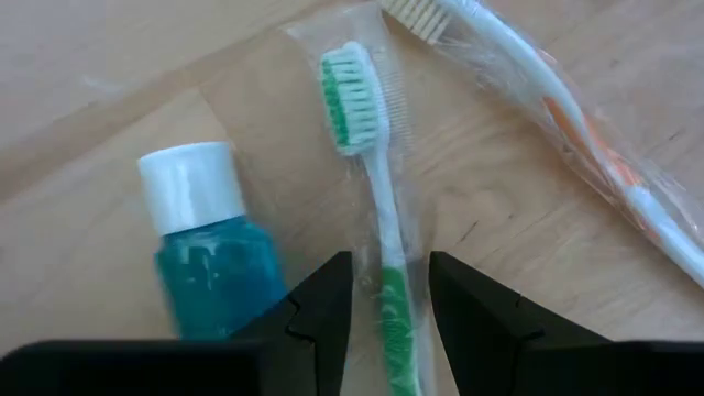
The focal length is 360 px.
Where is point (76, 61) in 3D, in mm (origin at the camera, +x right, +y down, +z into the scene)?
(-76, -38, 96)

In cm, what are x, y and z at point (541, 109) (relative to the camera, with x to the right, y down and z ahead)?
(5.9, -2.9, 11.2)

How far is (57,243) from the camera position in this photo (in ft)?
0.32

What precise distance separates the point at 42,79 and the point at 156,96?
3.0 cm

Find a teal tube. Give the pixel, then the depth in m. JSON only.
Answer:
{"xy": [210, 259], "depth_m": 0.085}

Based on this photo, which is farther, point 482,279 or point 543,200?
point 543,200

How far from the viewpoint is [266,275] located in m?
0.09

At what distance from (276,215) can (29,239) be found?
0.07m

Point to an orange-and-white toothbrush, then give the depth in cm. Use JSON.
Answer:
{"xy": [572, 122], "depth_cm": 10.8}

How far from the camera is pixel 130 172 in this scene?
0.10 meters

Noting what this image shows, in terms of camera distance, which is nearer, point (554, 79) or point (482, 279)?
point (482, 279)

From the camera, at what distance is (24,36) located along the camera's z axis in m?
0.09

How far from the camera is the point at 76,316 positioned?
0.10 m

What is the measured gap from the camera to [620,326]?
0.12 m

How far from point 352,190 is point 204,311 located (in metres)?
0.05

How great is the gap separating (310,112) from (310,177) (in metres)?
0.02

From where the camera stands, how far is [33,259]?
9.7 centimetres

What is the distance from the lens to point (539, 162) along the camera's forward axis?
113 millimetres
